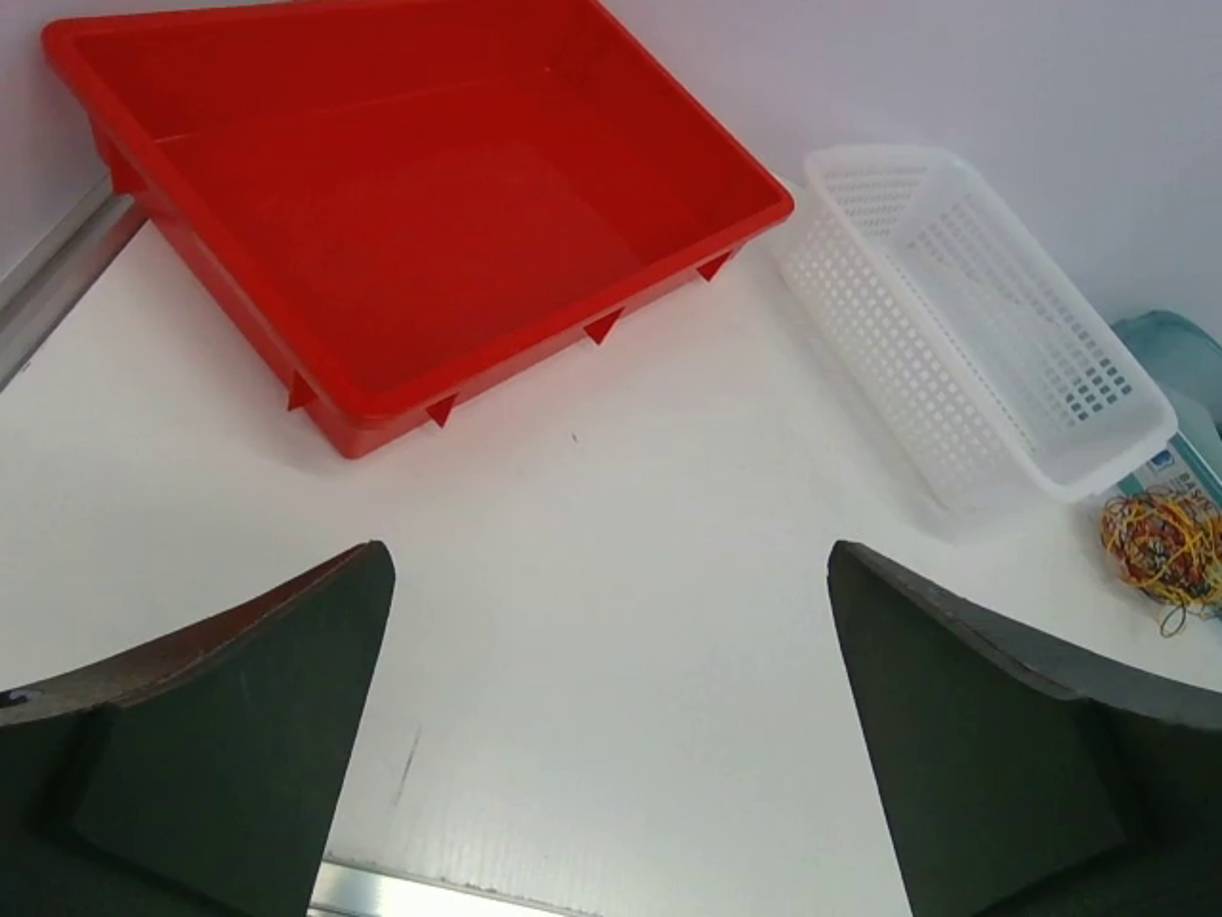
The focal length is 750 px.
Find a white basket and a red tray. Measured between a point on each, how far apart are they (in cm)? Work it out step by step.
White basket: pixel (995, 373), depth ≈ 74.3 cm
Red tray: pixel (422, 191), depth ≈ 55.9 cm
Difference across the image ≈ 55.3 cm
Depth difference = 74.3 − 55.9 = 18.4 cm
Straight-line distance = √(difference across the image² + depth difference²) = √(55.3² + 18.4²) = 58.3 cm
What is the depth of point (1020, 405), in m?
0.732
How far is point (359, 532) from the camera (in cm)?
41.6
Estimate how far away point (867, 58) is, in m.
0.674
